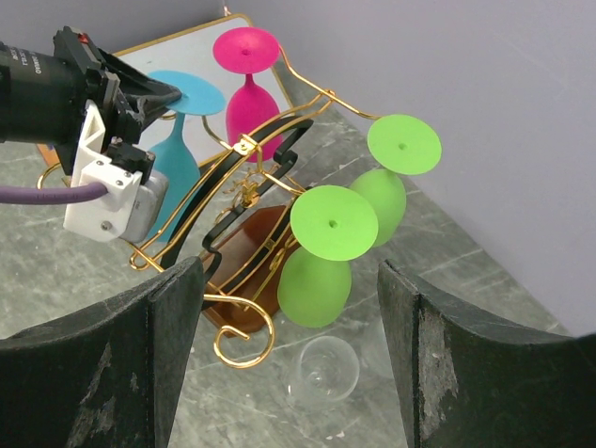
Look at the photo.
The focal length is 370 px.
How far from the camera would you say point x=487, y=216 is in mm?
Answer:
That's 601 millimetres.
How far from the camera would you say point x=136, y=392 is in mm?
Answer:
That's 93 millimetres.
How far from the camera would you say point x=431, y=431 is in mm?
Answer:
That's 87 millimetres.
How far from the camera would you say point x=374, y=252 is in mm?
Answer:
That's 614 millimetres.
How far from the camera would you say point x=359, y=81 is in mm?
Answer:
That's 676 millimetres.
How far from the camera would you say point x=104, y=346 is in mm?
Answer:
That's 79 millimetres.
